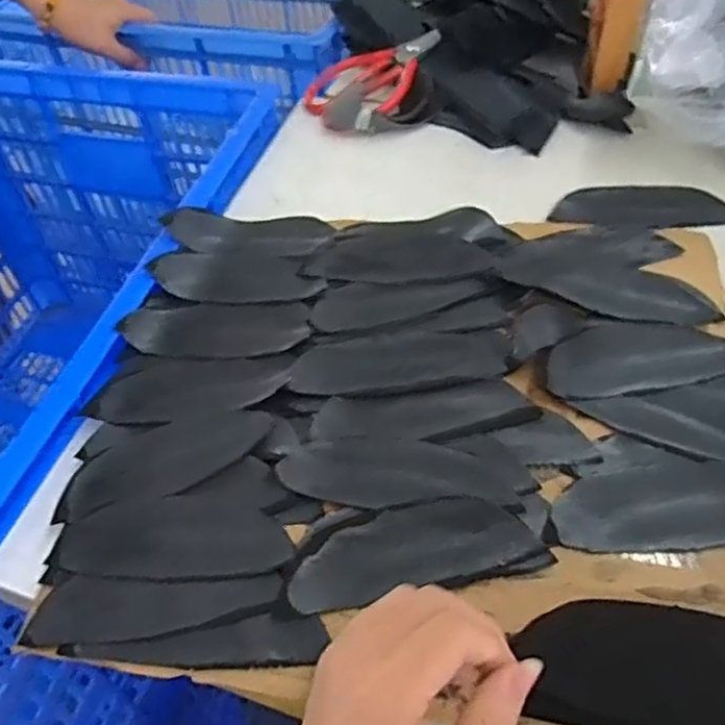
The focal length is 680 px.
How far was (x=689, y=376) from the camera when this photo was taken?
442 mm

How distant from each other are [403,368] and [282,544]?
14.2cm

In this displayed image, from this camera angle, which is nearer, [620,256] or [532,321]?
[532,321]

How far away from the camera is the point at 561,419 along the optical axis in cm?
42.4

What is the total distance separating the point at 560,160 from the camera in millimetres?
607

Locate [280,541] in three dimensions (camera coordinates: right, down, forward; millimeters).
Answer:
(-46, 99, 381)

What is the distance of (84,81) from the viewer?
707 mm

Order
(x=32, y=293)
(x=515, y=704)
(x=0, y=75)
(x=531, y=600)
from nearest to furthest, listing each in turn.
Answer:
(x=515, y=704) < (x=531, y=600) < (x=0, y=75) < (x=32, y=293)

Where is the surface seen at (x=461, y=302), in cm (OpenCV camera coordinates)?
(6.9, -4.2, 48.4)

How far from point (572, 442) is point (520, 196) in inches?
9.56

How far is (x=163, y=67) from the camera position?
2.615 feet

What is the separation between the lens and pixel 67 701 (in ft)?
1.781

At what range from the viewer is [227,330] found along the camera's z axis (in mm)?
475

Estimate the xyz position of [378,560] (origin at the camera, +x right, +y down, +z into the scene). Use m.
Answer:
(0.008, 0.107, 0.373)

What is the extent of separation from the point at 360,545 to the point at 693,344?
0.822 ft

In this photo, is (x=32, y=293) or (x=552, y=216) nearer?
(x=552, y=216)

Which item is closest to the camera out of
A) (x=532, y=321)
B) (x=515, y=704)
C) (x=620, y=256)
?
(x=515, y=704)

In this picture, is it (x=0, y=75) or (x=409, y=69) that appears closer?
(x=409, y=69)

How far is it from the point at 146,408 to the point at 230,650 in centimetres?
16.4

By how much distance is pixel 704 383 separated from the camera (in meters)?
0.438

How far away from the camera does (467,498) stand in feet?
1.284

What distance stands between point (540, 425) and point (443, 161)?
28.5cm

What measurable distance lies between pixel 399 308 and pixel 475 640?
0.846 feet
